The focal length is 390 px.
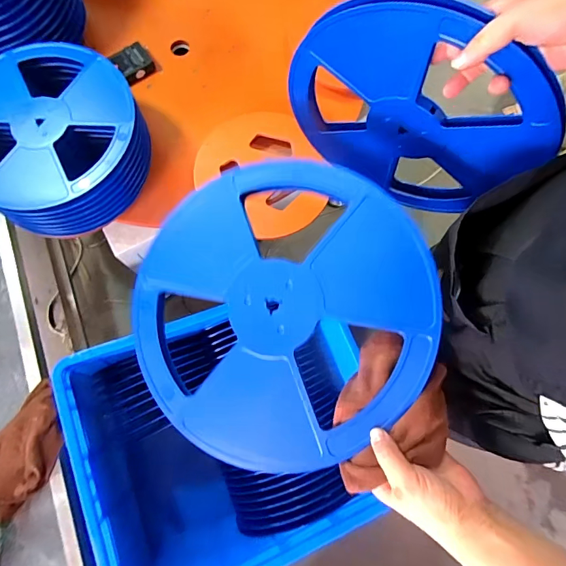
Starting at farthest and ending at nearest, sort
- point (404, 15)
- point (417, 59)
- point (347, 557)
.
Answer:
point (347, 557)
point (417, 59)
point (404, 15)

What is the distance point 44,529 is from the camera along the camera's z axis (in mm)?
678

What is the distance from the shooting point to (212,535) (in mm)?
900

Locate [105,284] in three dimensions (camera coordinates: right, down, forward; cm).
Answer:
(-58.1, 0.4, 123.9)

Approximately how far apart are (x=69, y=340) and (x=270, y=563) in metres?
0.841

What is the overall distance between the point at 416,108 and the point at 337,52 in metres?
0.110

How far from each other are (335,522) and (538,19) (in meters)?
0.802

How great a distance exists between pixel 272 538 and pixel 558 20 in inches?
34.78

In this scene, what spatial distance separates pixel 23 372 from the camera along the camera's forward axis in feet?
2.421

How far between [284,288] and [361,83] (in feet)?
0.859

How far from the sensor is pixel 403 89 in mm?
440

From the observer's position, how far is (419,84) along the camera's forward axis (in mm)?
427

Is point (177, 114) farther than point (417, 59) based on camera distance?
Yes

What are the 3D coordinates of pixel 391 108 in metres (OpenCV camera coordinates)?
(0.129, -0.211, 0.472)

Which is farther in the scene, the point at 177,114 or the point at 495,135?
the point at 177,114

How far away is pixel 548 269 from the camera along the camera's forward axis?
0.804ft

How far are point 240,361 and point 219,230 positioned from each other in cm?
14.8

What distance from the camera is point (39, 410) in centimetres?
71.3

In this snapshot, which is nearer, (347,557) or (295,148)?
(295,148)

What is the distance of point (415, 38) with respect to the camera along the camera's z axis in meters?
0.381

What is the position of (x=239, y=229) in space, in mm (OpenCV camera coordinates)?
(-50, -61, 436)

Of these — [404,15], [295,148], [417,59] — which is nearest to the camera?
[404,15]

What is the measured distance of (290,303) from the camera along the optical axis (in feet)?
1.343
